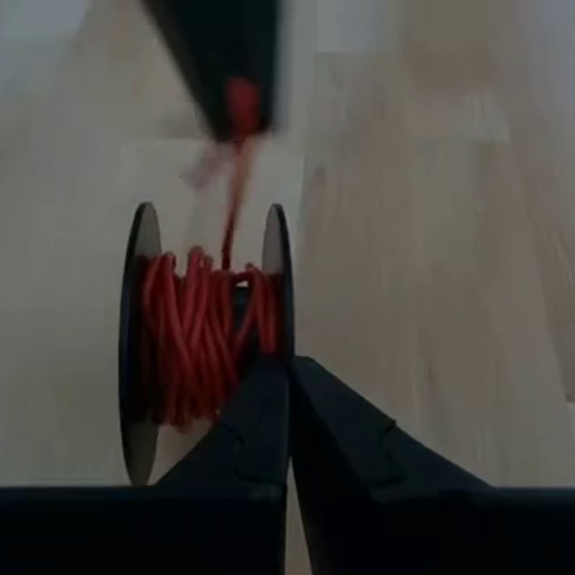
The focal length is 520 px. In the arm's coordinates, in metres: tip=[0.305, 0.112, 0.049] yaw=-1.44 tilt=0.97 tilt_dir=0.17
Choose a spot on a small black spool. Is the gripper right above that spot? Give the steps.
Small black spool: pixel (200, 345)
Where the gripper would land: (285, 457)
Gap right in the image: about -0.019 m
Gap up in the image: about 0.009 m
Image right, in the arm's axes = (cos(yaw), sin(yaw)) = (cos(-1.44), sin(-1.44)) = (0.130, -0.991)
Image up, in the arm's axes = (-sin(yaw), cos(yaw)) = (0.991, 0.130)
Move = gap right * image right + gap up * image up = -0.019 * (0.130, -0.991) + 0.009 * (0.991, 0.130) = (0.006, 0.020) m
New position = tip + move = (0.305, 0.112) + (0.006, 0.020) = (0.311, 0.132) m
Distance to move = sqrt(0.006^2 + 0.020^2) = 0.021 m
Lined up (within 0.02 m)? 0.021 >= 0.02, so no
